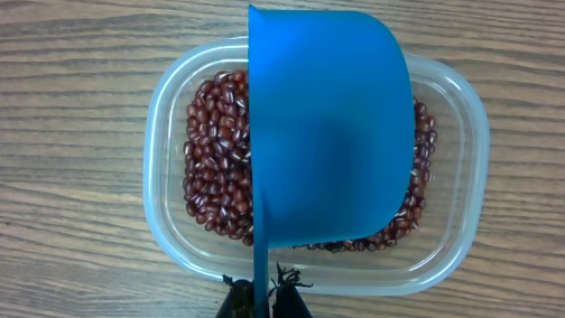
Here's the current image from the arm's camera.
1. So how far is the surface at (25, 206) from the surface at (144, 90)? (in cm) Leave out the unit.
11.5
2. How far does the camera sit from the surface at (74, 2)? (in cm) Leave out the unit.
22.8
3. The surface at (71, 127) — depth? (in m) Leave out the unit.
0.236
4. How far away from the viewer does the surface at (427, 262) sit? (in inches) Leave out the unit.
7.1
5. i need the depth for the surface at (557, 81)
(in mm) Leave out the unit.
238
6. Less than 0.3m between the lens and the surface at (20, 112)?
Yep.
